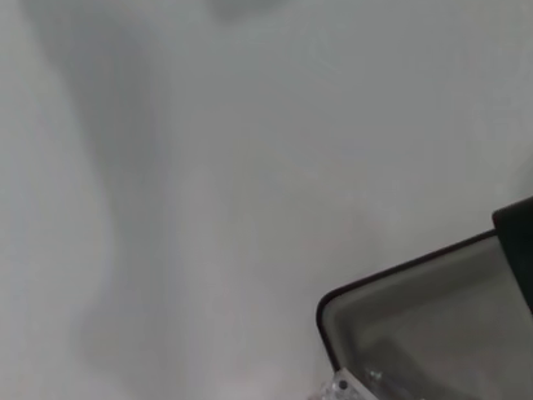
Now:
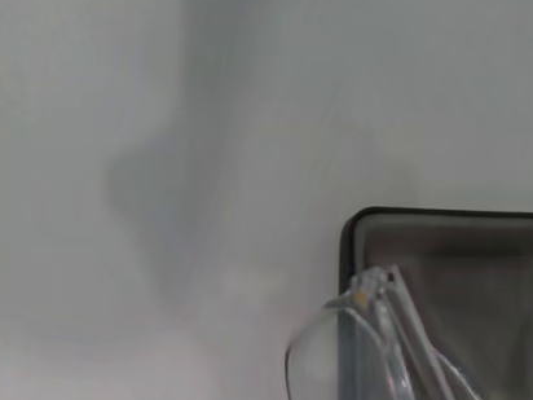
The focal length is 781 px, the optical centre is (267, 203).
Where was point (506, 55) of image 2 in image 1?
[411, 78]
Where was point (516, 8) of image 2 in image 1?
[403, 29]
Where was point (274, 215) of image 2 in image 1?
[249, 330]
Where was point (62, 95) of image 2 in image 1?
[10, 300]
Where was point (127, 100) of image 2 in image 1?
[70, 279]
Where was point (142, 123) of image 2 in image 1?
[92, 295]
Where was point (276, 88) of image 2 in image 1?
[203, 207]
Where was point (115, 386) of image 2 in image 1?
out of view
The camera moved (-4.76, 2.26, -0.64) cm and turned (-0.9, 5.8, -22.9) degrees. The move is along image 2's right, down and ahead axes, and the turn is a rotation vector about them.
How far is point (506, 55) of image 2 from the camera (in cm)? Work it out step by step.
In image 1: (411, 78)
Lens distortion: small
Without the rotation = (411, 78) rotated by (0.9, -5.8, 22.9) degrees = (372, 117)
Disparity in x = 372 - 506 = -134 px
Pixels from centre = 372 - 267 = 105 px
Depth = (focal length · move right - pixels from centre · move ahead) / disparity = (781 · (-4.76) - 105 · (-0.64)) / (-134) = (-3717.56 - (-67.2)) / (-134) = -3650.36 / (-134) = 27.2 cm
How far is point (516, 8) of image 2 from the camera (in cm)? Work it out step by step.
In image 1: (403, 29)
Lens distortion: small
Without the rotation = (403, 29) rotated by (0.9, -5.8, 22.9) degrees = (383, 70)
Disparity in x = 383 - 516 = -133 px
Pixels from centre = 383 - 267 = 116 px
Depth = (focal length · move right - pixels from centre · move ahead) / disparity = (781 · (-4.76) - 116 · (-0.64)) / (-133) = (-3717.56 - (-74.24)) / (-133) = -3643.32 / (-133) = 27.4 cm
